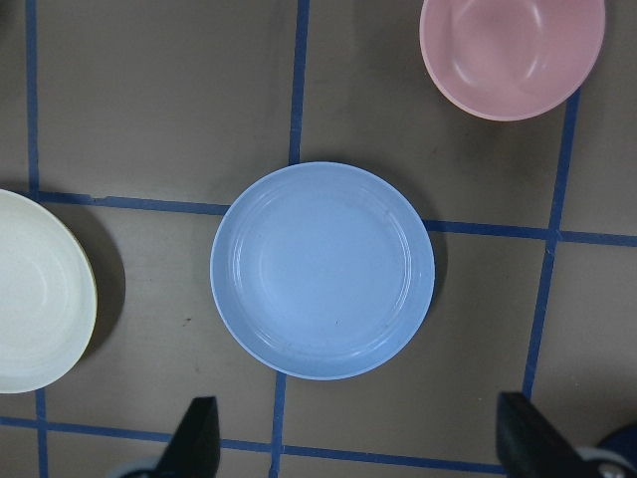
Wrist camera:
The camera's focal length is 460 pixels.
How much approach distance remains between the fingertips and the pink plate at (505, 59)? (in cm) Roughly is fine. Leave out the unit.
25
can u tell if the pink plate at (505, 59) is left or right of gripper
right
Is the blue plate at (321, 261) located on the left relative to the gripper in this image?
Yes.
i need the depth for the blue plate at (321, 261)
(in cm) Roughly is fine. Leave out the unit.
43
What vertical correction in the tool frame aligns the tool tip with the pink plate at (505, 59)? (in cm) Roughly is fine.
up by 18
